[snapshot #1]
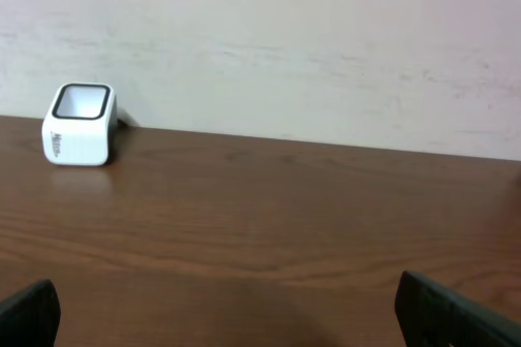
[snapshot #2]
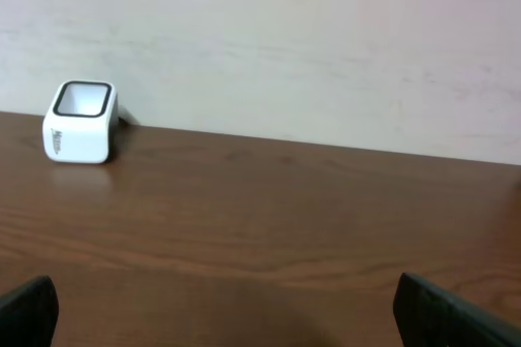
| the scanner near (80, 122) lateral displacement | 7.5 in left. |
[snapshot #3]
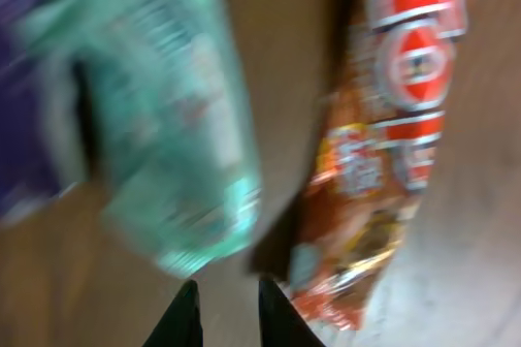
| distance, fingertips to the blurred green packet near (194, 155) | 1.9 in. |
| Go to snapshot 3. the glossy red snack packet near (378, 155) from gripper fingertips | 3.7 in. |
